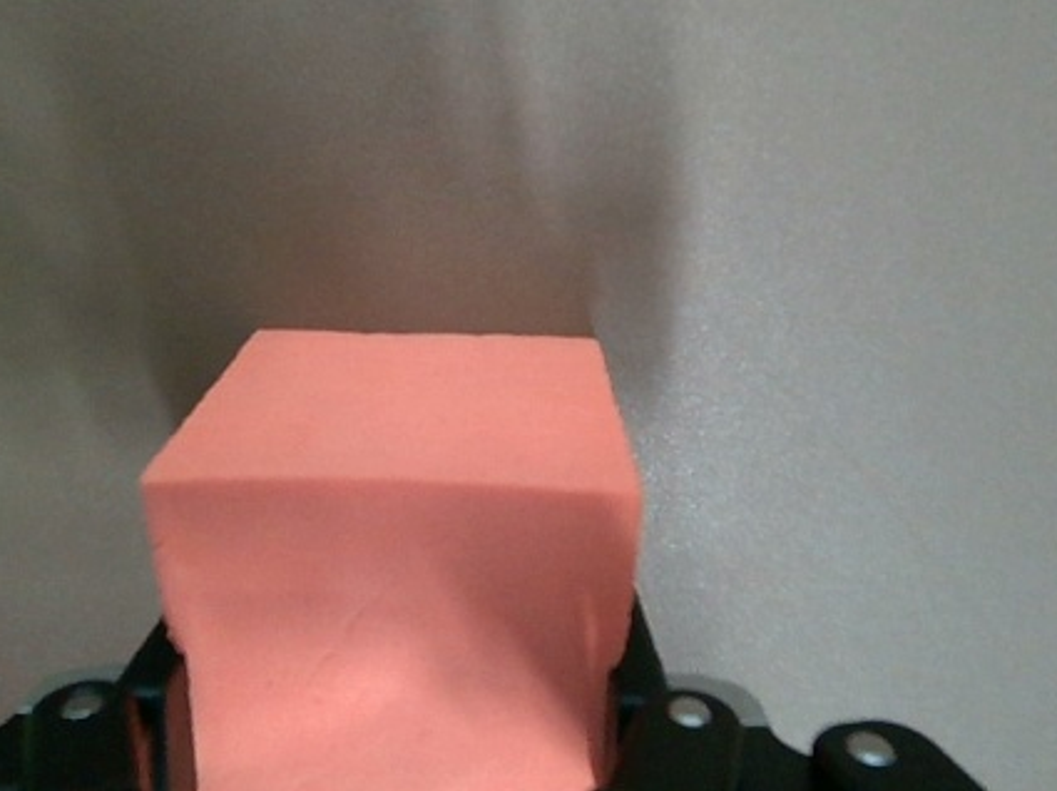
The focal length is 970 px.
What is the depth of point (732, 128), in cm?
16.1
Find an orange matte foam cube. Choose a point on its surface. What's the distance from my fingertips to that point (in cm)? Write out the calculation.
Where the fingertips would meet: at (412, 651), depth ~ 16.4 cm
Orange matte foam cube: at (396, 518), depth ~ 11.5 cm
Ahead = object depth - fingertip depth = 11.5 - 16.4 = -4.9 cm
Right of the fingertips ~ 0.1 cm
Down from the fingertips ~ -3.5 cm
Straight-line distance = sqrt(ahead**2 + right**2 + down**2) = sqrt((-4.9)**2 + 0.1**2 + (-3.5)**2) = 6.0 cm
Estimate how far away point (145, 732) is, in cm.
11.5
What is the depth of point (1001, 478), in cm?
18.0
